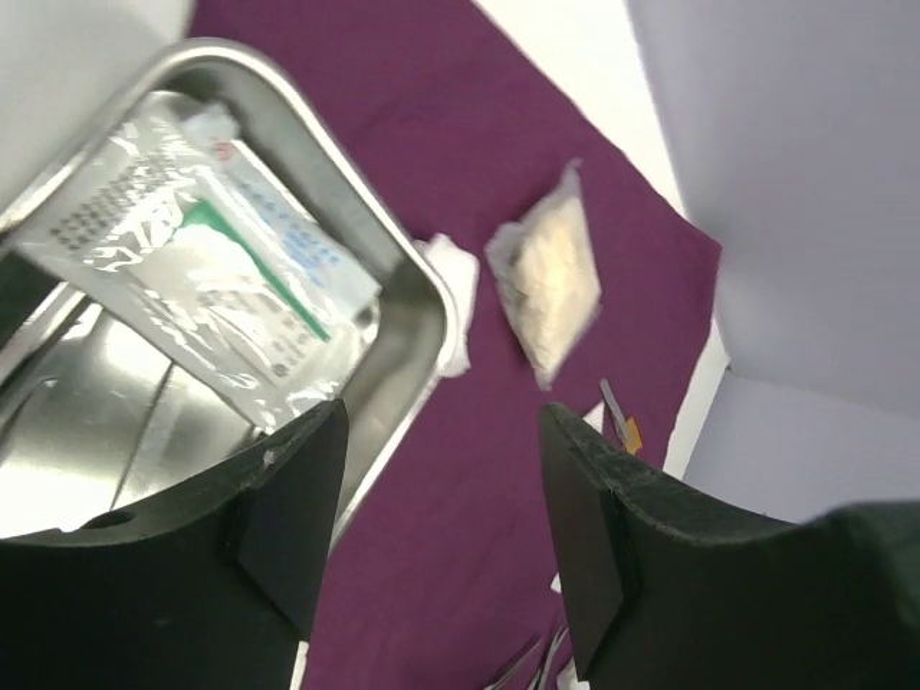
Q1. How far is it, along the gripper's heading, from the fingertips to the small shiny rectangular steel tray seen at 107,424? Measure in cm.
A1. 2.2 cm ahead.

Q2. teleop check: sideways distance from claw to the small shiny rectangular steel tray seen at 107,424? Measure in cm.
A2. 11.9 cm to the left or so.

